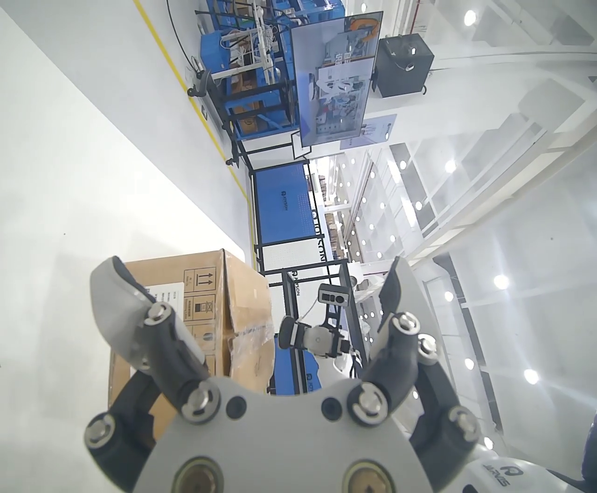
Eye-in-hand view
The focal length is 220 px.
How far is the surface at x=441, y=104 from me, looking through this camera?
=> 3.16 meters
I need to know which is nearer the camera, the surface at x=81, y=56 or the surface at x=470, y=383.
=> the surface at x=81, y=56
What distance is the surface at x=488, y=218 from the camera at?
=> 4.33 meters
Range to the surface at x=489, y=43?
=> 2.85 meters
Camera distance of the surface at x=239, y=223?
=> 2.96 meters
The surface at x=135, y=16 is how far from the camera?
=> 1.23 meters
